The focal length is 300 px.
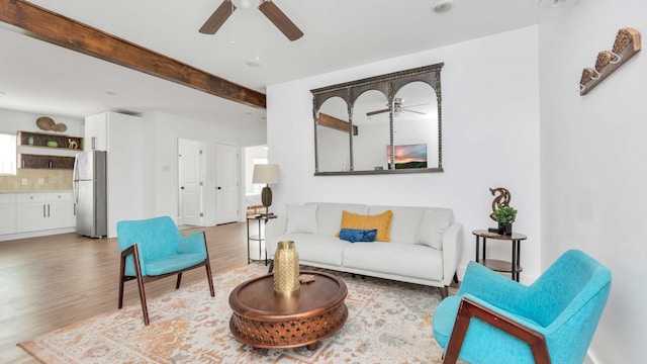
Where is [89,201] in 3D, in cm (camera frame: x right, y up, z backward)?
(-467, -39, -593)

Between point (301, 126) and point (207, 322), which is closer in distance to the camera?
point (207, 322)

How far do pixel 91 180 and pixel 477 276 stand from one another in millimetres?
6915

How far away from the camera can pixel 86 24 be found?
286cm

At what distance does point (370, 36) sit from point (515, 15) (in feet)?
4.43

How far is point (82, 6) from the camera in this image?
2557 millimetres

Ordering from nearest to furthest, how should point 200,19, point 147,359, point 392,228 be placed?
point 147,359
point 200,19
point 392,228

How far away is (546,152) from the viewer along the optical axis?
2.71m

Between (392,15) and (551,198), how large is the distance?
2.15m

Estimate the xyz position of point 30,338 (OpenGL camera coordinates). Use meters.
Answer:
(-2.11, -1.13, -2.14)

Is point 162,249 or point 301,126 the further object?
point 301,126

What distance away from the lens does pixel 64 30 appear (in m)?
2.72

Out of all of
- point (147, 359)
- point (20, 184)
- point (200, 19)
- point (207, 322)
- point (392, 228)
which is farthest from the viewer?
point (20, 184)

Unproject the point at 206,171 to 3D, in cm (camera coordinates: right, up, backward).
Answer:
(-284, 26, -723)

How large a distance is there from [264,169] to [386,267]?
2153mm

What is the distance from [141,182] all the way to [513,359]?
702cm

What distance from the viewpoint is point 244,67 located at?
3984 mm

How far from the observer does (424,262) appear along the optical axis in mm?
2627

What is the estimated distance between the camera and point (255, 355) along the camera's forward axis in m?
1.87

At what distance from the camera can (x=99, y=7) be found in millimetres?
2570

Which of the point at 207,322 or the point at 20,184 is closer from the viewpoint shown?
the point at 207,322

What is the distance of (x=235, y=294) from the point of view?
6.70 ft

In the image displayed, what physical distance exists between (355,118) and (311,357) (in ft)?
9.72
